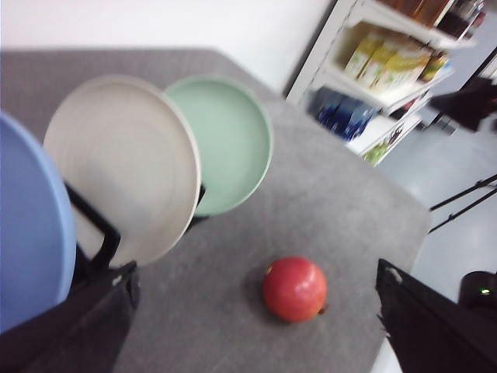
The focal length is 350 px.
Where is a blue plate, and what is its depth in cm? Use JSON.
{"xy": [39, 238], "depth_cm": 25.5}
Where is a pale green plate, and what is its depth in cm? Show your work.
Pixel: (227, 118)
Edge pixels: (209, 76), (241, 202)
Size in the image = √((241 − 209)² + (202 − 76)²) = 130 px
Actual size ≈ 19.0 cm
Depth = focal length × actual size ÷ size in the image = 350 × 19.0 ÷ 130 = 51.2 cm
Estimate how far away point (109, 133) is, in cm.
40.5
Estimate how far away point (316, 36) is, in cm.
162.8
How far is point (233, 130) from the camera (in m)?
0.519
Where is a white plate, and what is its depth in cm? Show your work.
Pixel: (119, 141)
Edge pixels: (86, 83), (176, 242)
Size in the image = √((176 − 86)² + (242 − 83)²) = 183 px
Actual size ≈ 20.0 cm
Depth = focal length × actual size ÷ size in the image = 350 × 20.0 ÷ 183 = 38.3 cm
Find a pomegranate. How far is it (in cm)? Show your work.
Pixel: (293, 284)
Edge pixels: (294, 256), (294, 321)
Size in the image = 321 − 256 = 65 px
Actual size ≈ 7.8 cm
Depth = focal length × actual size ÷ size in the image = 350 × 7.8 ÷ 65 = 42.0 cm
